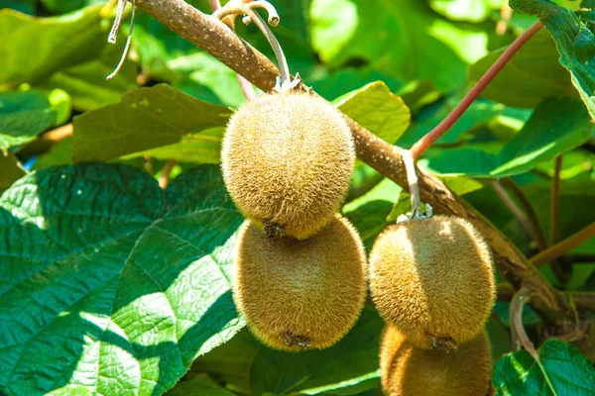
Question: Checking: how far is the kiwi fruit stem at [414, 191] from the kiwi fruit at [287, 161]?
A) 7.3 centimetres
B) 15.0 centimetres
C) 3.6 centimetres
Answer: A

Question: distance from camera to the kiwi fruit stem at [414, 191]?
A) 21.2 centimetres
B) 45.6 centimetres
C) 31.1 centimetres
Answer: B

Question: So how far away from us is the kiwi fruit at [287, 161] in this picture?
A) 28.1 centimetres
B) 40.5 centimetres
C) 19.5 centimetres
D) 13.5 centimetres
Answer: B

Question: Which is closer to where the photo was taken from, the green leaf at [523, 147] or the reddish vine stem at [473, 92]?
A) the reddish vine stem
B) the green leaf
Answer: A

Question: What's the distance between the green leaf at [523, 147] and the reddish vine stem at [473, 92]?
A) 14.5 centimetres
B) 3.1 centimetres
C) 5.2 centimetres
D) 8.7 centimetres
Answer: D

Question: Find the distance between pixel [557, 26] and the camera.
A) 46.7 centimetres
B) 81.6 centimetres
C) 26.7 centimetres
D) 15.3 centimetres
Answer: A

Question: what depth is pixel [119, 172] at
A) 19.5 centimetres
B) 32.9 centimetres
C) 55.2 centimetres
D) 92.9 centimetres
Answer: C

